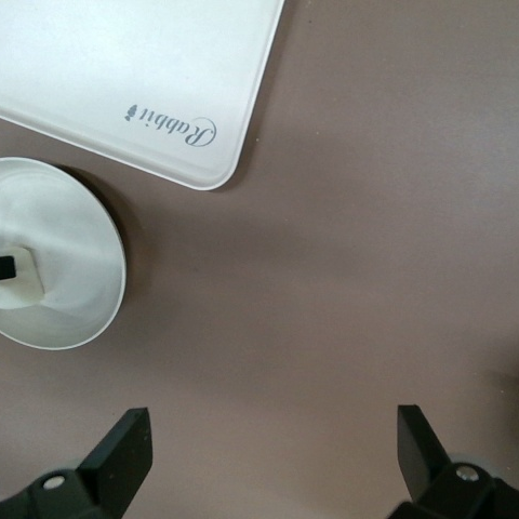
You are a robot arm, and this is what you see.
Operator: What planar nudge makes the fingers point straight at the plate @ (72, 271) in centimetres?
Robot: left 22.6, up 1.7
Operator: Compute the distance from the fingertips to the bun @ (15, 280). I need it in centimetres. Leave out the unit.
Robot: 37.8
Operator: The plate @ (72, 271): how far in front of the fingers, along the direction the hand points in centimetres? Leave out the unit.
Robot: 27.7
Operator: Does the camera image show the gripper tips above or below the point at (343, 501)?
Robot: above
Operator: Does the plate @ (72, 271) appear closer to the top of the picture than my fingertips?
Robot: yes
